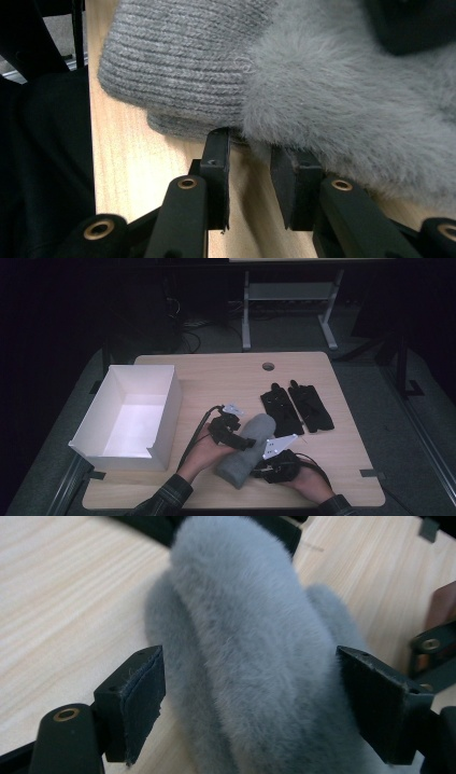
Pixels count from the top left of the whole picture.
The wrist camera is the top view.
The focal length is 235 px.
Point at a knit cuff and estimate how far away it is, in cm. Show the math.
Location: (176, 59)
Opposite edges: (100, 68), (250, 68)
Apparent span = 250 − 100 = 150 px
True span ≈ 7.1 cm
Depth = focal length × true span ÷ apparent span = 235 × 7.1 ÷ 150 = 11.1 cm
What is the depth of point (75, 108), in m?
0.25
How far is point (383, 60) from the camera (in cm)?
9.4
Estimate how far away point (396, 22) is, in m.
0.09
